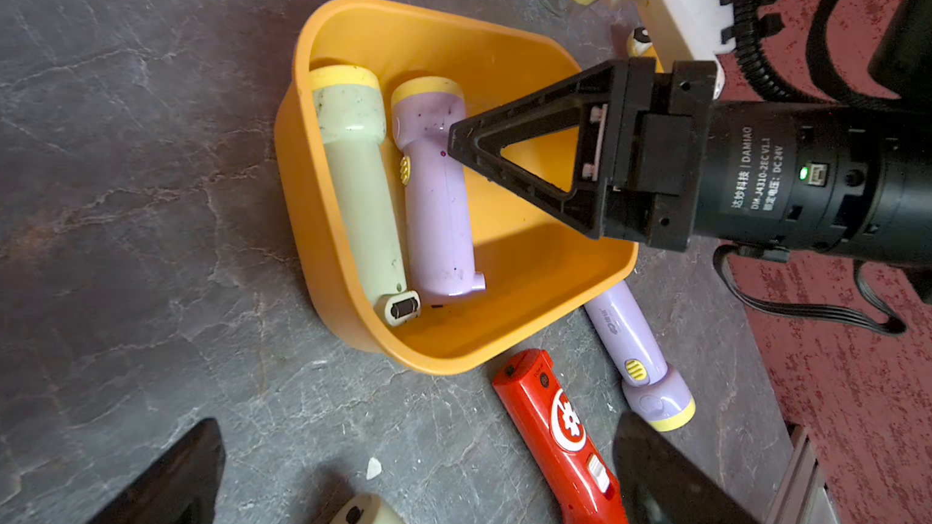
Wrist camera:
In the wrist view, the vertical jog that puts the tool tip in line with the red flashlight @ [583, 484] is 0.156 m down.
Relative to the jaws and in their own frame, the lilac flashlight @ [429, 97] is 0.006 m right, 0.033 m up and 0.169 m forward.
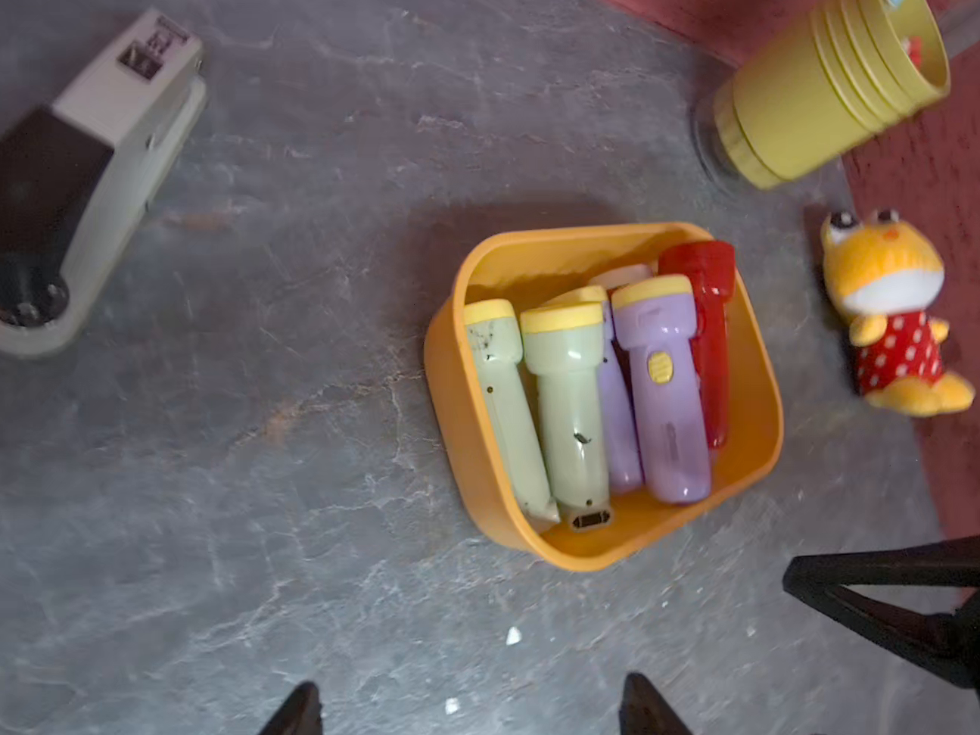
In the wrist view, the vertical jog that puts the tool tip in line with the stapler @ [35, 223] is 0.065 m up.
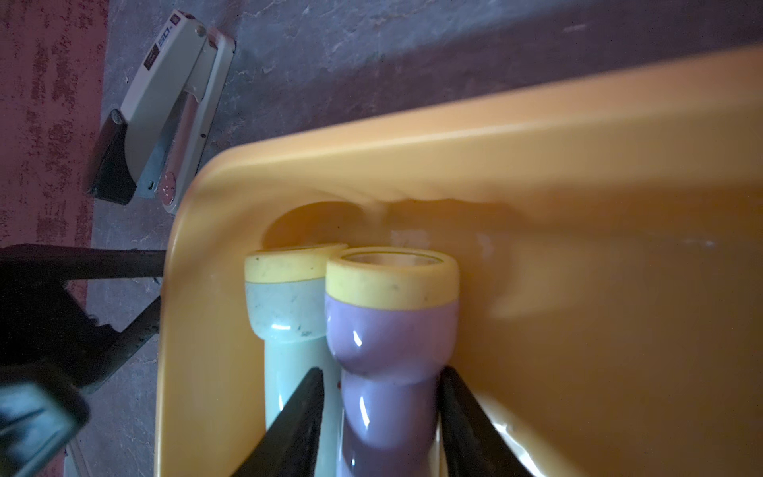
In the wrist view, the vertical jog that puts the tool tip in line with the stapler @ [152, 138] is 0.058 m up.
